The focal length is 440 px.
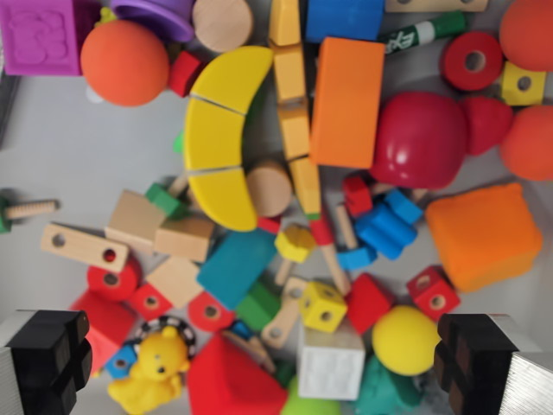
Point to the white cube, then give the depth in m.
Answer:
(331,365), 0.404 m

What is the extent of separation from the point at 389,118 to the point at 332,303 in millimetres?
176

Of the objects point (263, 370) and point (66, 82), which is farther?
point (263, 370)

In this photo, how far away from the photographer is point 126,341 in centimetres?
45.3

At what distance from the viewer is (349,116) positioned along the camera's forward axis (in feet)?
1.057

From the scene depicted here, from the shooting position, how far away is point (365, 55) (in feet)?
1.042

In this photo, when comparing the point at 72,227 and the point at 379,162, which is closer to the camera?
the point at 379,162

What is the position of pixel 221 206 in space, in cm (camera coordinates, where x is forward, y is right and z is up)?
(33.0, -4.6, 0.2)

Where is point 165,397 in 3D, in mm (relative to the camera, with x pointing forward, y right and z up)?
(444, -118, -190)

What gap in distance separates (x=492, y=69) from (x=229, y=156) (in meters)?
0.228

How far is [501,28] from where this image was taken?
349mm

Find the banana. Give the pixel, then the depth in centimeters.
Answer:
(223,138), 32.0 centimeters

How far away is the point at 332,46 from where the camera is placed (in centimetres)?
31.4

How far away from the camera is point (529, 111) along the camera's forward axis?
35.2cm

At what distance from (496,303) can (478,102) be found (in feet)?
0.697

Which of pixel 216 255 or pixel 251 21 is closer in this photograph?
pixel 251 21

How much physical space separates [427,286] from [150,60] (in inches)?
12.00

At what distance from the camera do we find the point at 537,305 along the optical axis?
0.445 meters

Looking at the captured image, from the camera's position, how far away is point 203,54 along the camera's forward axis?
1.175 ft
